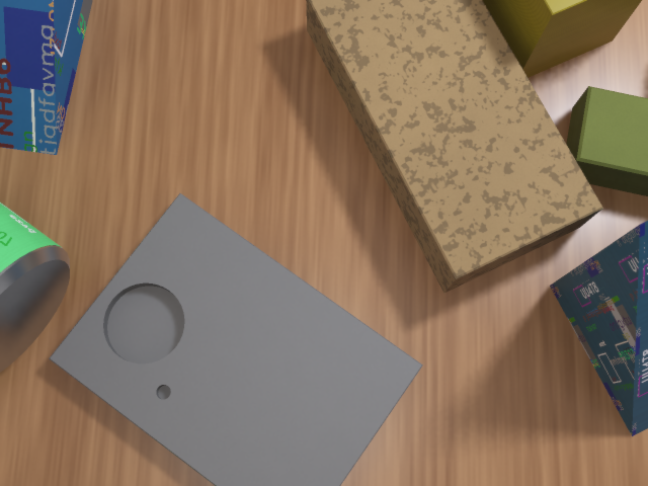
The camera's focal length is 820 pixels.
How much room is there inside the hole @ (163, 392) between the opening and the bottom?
around 0.2 inches
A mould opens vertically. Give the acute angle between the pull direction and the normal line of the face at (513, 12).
around 90°
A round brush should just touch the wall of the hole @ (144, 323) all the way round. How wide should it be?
around 1.5 inches
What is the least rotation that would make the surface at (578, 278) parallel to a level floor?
around 90°
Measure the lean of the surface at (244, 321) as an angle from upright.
around 90°
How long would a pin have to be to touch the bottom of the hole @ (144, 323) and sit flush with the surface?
around 0.3 inches
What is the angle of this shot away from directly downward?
around 14°
